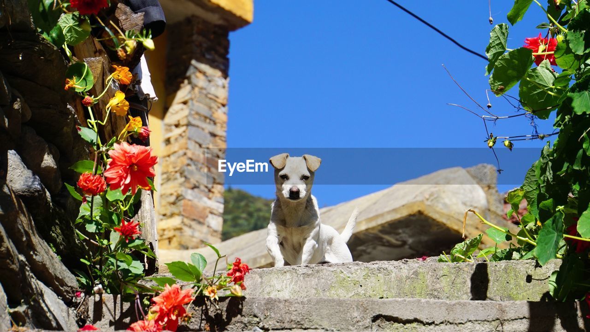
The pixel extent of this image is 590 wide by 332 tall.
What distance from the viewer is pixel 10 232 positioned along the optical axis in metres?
2.28

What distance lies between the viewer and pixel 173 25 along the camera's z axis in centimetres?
1090

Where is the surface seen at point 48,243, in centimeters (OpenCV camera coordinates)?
(-93, 29, 271)

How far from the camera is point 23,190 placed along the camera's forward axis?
248 centimetres

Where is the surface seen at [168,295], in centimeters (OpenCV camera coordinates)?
(-42, 43, 240)

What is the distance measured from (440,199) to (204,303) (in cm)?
445

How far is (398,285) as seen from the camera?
123 inches

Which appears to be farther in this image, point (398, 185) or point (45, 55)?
point (398, 185)

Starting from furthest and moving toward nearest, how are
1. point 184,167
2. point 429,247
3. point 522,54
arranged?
point 184,167 > point 429,247 > point 522,54

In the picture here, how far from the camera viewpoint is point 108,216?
2727mm

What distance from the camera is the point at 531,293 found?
294cm

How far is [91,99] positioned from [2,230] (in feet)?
2.98

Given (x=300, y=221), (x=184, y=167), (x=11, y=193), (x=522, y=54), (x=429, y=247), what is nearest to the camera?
(x=11, y=193)

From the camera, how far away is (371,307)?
2512 mm

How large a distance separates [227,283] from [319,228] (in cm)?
220

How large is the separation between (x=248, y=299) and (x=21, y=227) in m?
0.81

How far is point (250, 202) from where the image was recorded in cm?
3562

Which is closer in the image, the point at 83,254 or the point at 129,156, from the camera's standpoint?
the point at 129,156

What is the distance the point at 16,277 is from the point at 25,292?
0.09 m

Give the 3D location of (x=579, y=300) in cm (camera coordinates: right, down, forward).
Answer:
(106, 50, 268)

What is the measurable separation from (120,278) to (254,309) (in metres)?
0.56

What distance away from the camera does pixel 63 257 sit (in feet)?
9.26

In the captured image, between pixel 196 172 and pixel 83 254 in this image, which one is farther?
pixel 196 172
